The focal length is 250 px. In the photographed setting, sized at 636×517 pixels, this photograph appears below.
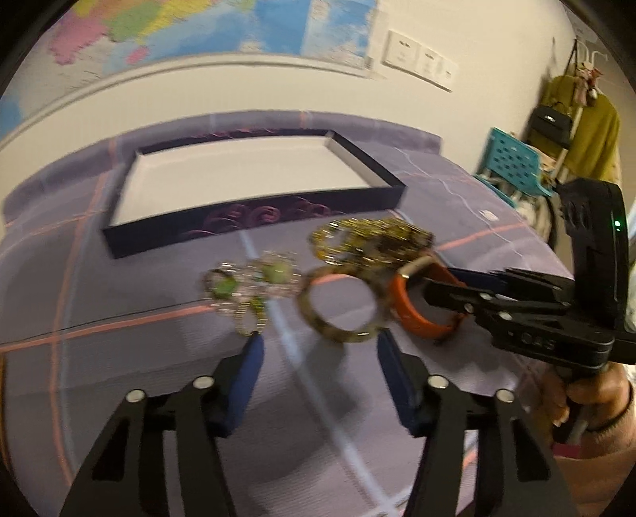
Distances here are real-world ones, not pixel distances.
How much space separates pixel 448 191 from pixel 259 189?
0.298 m

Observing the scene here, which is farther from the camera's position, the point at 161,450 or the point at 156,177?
the point at 156,177

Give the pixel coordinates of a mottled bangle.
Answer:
[342,306]

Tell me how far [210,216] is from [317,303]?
10.5 centimetres

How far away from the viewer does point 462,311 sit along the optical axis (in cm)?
14.2

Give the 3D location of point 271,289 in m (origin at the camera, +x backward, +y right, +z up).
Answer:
(-0.162, -0.032, -0.010)

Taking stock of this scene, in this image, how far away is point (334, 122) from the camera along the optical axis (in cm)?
40.8

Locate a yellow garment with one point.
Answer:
(588,135)

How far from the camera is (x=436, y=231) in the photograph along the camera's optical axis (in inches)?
9.93

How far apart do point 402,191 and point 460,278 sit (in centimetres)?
11.8

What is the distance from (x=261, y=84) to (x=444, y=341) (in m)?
0.449

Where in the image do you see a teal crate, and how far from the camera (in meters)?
(512,165), 0.604 meters

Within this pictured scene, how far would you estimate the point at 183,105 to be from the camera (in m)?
0.280

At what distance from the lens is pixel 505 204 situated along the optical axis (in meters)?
0.395

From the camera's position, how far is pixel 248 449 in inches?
3.69

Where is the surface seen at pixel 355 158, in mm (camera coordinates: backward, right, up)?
(-312, 51, 162)

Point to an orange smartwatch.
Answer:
(421, 310)

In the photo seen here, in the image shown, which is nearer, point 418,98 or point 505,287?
point 505,287

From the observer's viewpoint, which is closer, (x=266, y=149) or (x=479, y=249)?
(x=479, y=249)

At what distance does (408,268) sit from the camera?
168 mm

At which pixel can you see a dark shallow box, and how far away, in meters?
(254, 217), 0.193 meters

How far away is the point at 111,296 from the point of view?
12.9 centimetres
